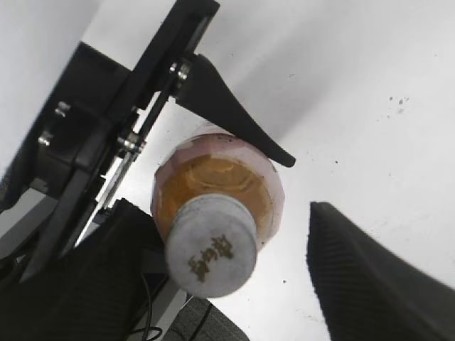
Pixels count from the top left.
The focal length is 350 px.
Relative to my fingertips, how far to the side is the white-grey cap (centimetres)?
Around 0.5 cm to the left.

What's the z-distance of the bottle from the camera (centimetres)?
12.3 cm.

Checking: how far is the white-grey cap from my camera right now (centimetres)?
I'd estimate 10.9 cm.

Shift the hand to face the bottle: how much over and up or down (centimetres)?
It needs 0.2 cm to the left and 1.0 cm up.

